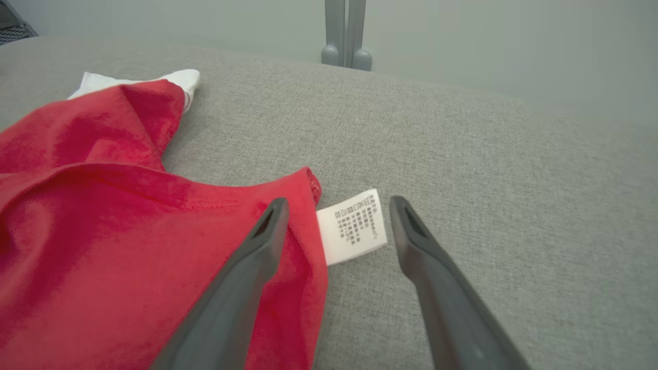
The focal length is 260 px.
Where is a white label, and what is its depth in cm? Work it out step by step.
Location: (350, 221)
Edges: (321, 236), (382, 217)
Apparent size = sqrt((382 - 321)^2 + (236 - 217)^2) = 64 px
Real size ≈ 2.9 cm
Distance from the camera = focal length * real size / apparent size = 260 * 2.9 / 64 = 11.8 cm
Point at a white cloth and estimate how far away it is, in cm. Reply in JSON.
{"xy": [183, 77], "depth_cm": 21.3}
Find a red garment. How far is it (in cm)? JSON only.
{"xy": [122, 234], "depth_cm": 13.0}
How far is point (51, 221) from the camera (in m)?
0.111
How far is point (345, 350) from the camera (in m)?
0.116
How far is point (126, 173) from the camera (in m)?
0.134
